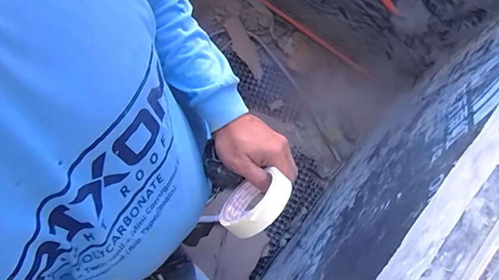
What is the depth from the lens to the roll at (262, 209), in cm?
44.0
